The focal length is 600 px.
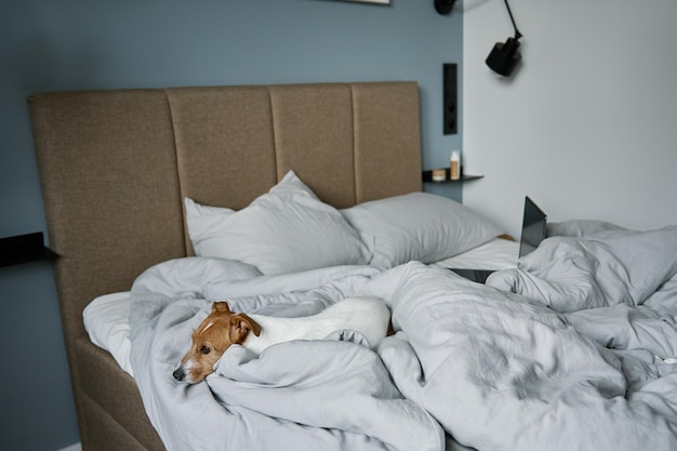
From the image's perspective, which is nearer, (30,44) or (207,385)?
(207,385)

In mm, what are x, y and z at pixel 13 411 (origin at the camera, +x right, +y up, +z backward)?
(-1097, -628, -2016)

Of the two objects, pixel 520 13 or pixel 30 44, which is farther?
pixel 520 13

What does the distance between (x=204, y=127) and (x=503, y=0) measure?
1668 millimetres

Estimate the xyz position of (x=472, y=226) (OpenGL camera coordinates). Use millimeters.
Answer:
(579, -5, -2588)

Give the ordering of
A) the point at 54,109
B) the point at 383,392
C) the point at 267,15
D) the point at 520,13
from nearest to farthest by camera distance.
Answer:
the point at 383,392, the point at 54,109, the point at 267,15, the point at 520,13

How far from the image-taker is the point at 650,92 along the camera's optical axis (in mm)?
2486

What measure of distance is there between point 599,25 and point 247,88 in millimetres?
1552

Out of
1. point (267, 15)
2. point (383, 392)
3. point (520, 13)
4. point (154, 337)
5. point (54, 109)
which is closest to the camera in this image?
point (383, 392)

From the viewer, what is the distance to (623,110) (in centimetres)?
258

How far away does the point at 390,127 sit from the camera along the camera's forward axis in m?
2.80

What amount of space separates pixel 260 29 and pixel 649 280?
5.57 feet

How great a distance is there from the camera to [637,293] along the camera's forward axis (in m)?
1.74

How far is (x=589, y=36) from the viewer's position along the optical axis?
2.64 m

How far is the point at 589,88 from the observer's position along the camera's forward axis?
106 inches

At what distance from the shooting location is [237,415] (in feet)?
4.01

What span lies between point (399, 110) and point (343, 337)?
1.72 meters

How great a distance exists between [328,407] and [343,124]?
5.59 feet

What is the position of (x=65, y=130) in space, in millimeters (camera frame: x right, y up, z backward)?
(-877, 306, -1917)

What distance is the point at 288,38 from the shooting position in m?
2.51

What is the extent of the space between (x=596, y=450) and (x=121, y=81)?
1870 mm

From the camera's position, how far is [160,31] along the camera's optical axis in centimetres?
218

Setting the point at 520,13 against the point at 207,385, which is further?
the point at 520,13
